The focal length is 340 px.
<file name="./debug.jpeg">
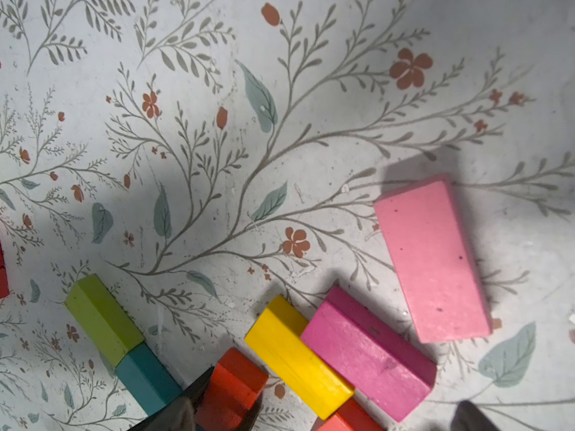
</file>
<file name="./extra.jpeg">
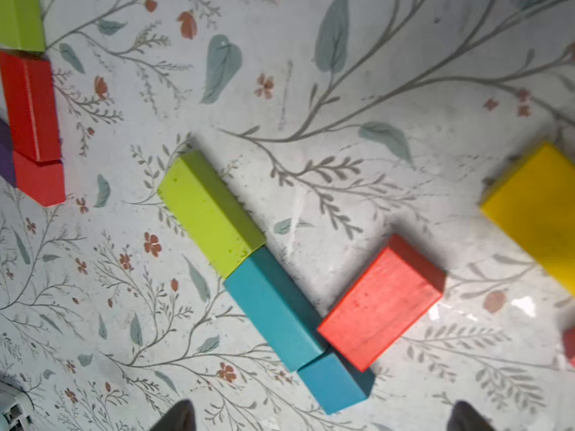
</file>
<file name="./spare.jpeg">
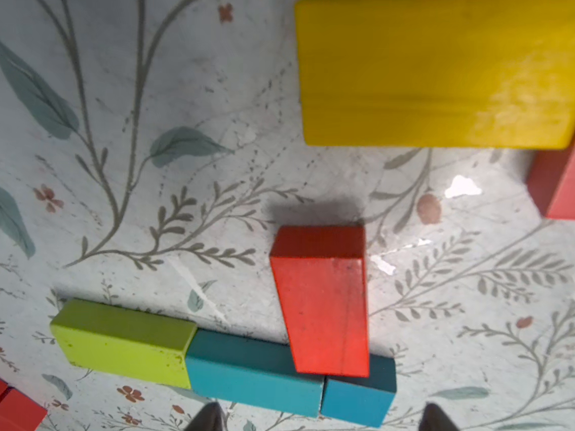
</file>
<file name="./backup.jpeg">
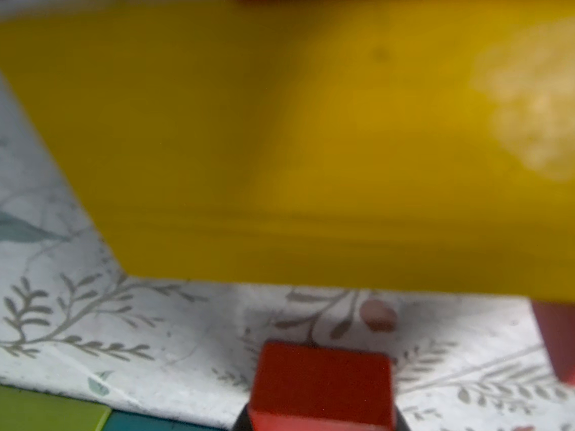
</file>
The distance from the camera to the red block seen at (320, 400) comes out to 6.8 centimeters.
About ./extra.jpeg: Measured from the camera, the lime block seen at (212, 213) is 18.1 centimeters away.
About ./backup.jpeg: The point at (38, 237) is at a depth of 7.3 centimeters.
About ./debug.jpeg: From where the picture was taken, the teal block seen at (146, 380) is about 24.8 centimeters away.
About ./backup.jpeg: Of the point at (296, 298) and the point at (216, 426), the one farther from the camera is the point at (216, 426).
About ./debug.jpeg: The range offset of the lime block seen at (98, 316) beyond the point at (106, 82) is 4.5 centimeters.
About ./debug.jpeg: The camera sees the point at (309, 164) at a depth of 15.9 centimeters.
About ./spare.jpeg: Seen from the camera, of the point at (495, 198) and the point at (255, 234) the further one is the point at (255, 234).
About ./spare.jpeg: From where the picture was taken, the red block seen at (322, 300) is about 11.5 centimeters away.
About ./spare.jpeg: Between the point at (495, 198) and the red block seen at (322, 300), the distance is 6.2 centimeters.
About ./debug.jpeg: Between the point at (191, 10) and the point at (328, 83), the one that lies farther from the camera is the point at (191, 10).
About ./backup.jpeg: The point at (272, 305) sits 7.1 centimeters from the camera.
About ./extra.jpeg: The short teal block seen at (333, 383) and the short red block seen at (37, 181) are 23.4 centimeters apart.
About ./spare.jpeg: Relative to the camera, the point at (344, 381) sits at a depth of 14.2 centimeters.
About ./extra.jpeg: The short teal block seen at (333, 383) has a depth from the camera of 17.3 centimeters.
